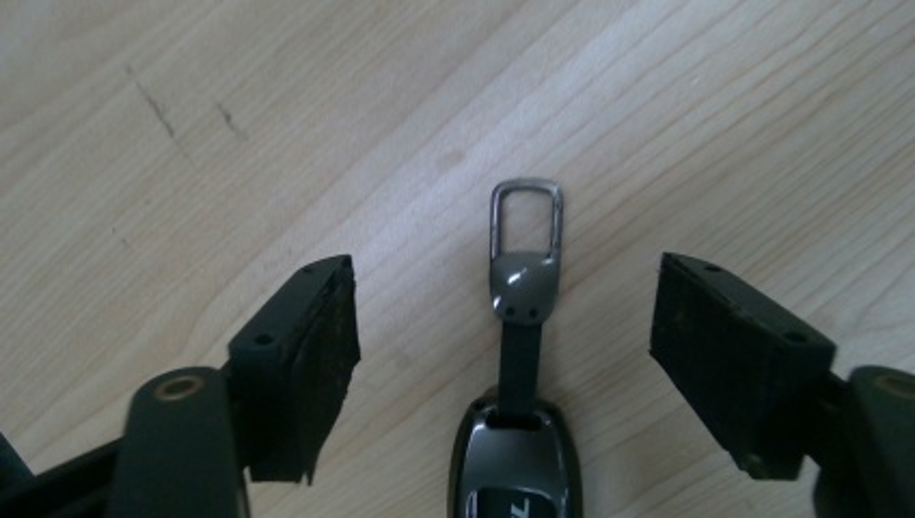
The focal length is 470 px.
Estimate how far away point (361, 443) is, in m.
0.165
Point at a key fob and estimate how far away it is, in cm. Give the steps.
Position in the image: (516, 480)
Edges: (454, 454), (575, 454)
Size in pixels = 575 - 454 = 121 px
Real size ≈ 3.6 cm
Depth = focal length · real size / size in pixels = 470 · 3.6 / 121 = 14.0 cm
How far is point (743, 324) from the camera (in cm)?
7.4
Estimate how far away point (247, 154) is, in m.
0.158
